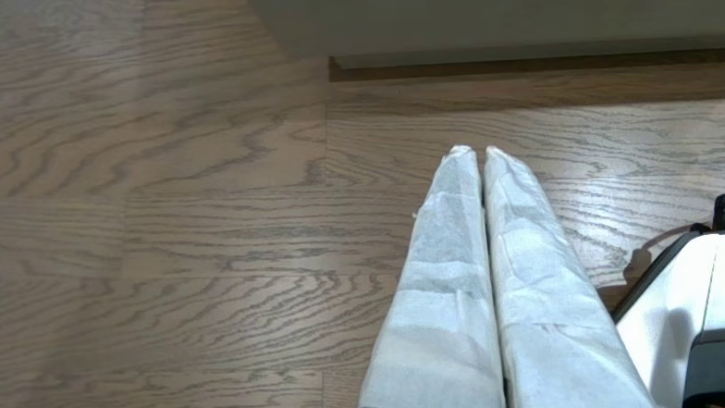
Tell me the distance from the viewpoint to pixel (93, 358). 0.918 meters
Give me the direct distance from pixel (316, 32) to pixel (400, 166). 0.228 meters
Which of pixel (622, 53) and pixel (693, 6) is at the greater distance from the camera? pixel (622, 53)
